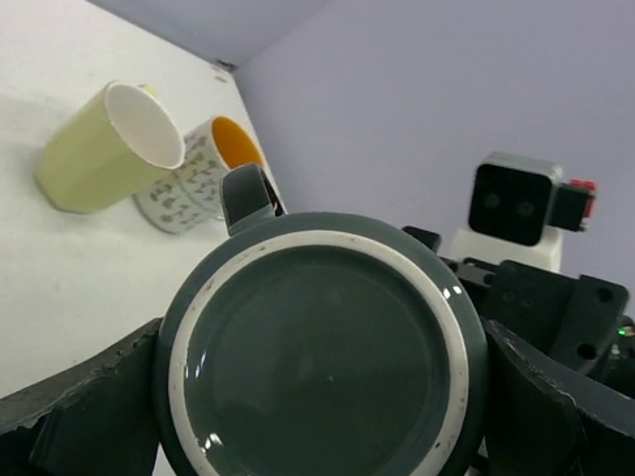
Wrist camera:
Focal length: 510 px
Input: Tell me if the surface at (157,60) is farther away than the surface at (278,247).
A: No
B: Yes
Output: B
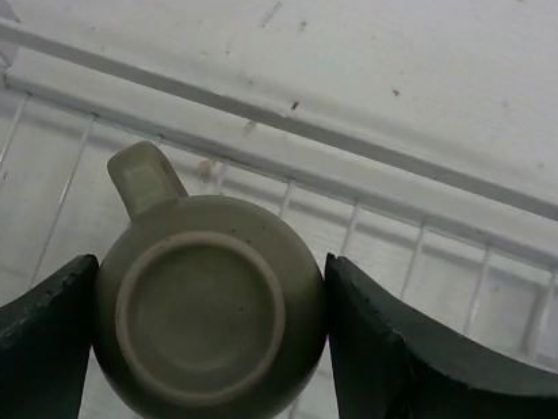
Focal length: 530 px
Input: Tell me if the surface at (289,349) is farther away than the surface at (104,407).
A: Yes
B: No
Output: B
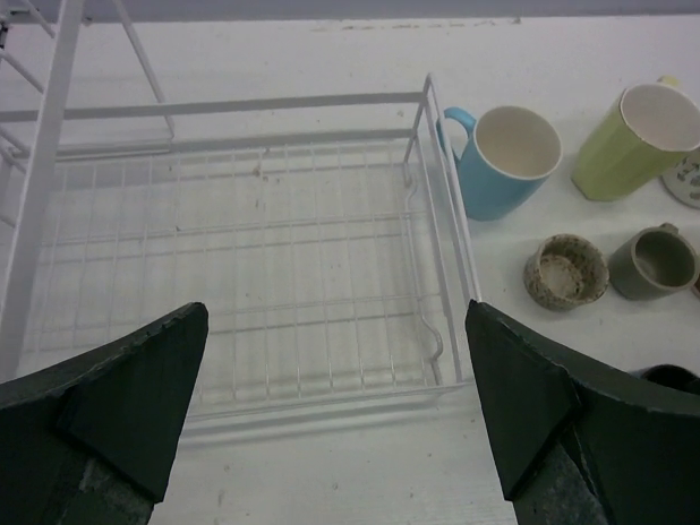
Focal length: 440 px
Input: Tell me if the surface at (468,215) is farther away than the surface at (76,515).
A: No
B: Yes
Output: B
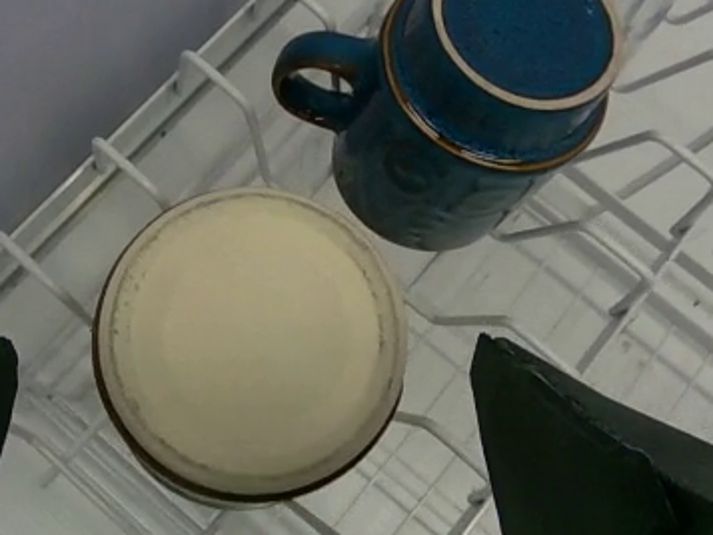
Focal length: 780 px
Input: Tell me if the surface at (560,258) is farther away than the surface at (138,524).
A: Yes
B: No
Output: A
